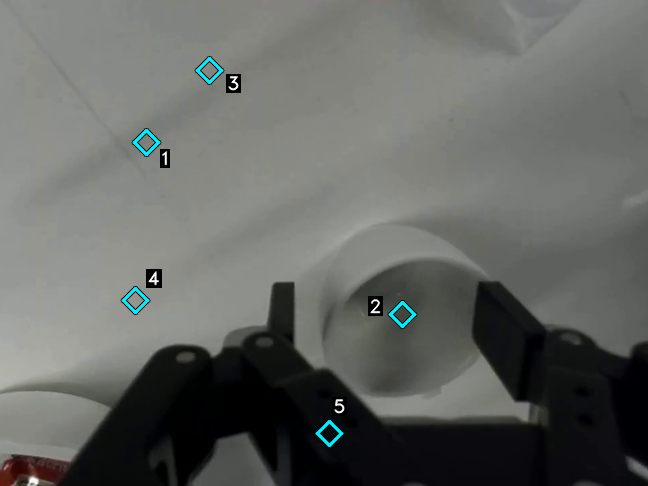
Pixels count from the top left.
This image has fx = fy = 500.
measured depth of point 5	8.5 centimeters
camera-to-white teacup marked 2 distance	21.8 centimeters
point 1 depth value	17.4 centimeters
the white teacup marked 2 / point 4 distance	11.5 centimeters
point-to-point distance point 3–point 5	12.8 centimeters
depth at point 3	16.6 centimeters
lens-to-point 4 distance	20.7 centimeters
